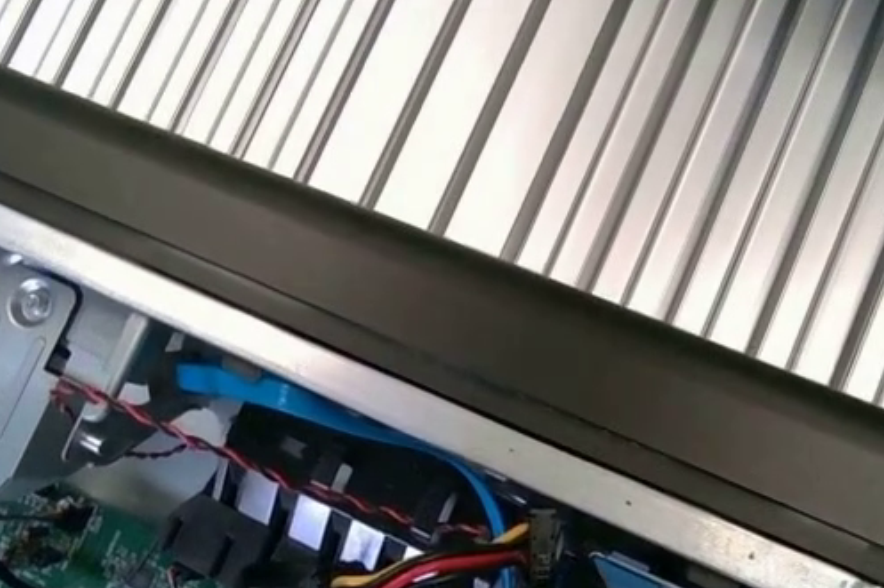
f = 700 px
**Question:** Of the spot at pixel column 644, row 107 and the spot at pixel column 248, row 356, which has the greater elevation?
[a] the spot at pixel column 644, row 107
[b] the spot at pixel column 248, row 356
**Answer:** [b]

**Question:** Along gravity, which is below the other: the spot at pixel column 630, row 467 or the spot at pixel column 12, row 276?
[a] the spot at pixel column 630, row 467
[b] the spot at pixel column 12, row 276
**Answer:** [b]

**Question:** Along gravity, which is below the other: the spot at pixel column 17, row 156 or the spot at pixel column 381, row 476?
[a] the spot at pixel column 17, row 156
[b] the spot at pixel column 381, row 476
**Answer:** [b]

